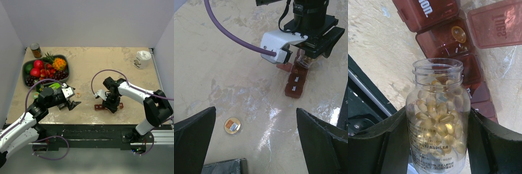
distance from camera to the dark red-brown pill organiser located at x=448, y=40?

10.4 centimetres

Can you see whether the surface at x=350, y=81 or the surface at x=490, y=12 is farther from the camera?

The surface at x=350, y=81

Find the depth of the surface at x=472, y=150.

10.8 centimetres

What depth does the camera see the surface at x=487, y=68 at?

14.1 centimetres

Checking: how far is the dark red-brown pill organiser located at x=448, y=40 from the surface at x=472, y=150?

8.5 centimetres

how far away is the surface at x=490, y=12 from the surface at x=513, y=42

2.2 centimetres

